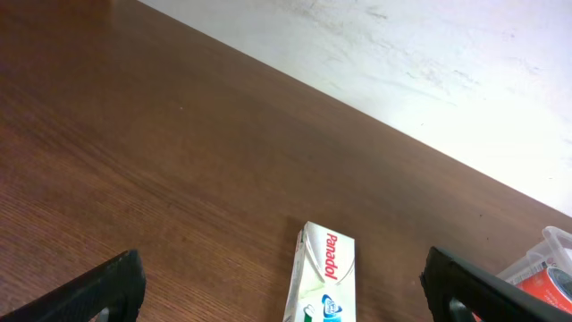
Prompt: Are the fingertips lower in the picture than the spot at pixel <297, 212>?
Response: Yes.

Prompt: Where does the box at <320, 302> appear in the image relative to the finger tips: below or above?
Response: Below.

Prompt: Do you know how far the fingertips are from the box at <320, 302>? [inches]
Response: ~5.9 inches.

